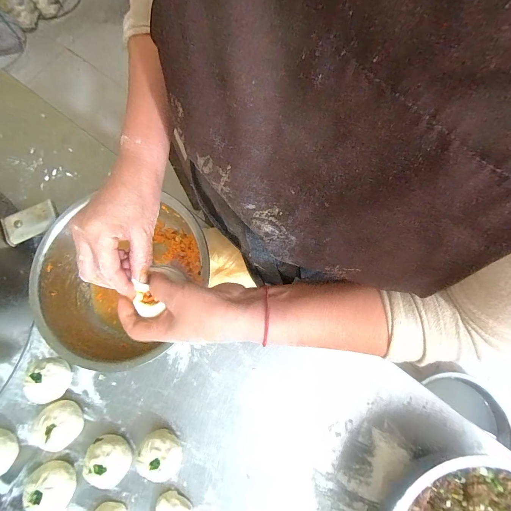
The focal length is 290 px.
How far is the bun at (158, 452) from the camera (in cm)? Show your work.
Edge pixels: (158, 429), (158, 483)
Physical size ≈ 7.4 cm
Size in pixels = 483 − 429 = 54 px
Depth = focal length × physical size ÷ size in pixels = 290 × 7.4 ÷ 54 = 39.7 cm
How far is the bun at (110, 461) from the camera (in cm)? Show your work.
Edge pixels: (108, 433), (108, 489)
Physical size ≈ 7.7 cm
Size in pixels = 489 − 433 = 56 px
Depth = focal length × physical size ÷ size in pixels = 290 × 7.7 ÷ 56 = 39.9 cm
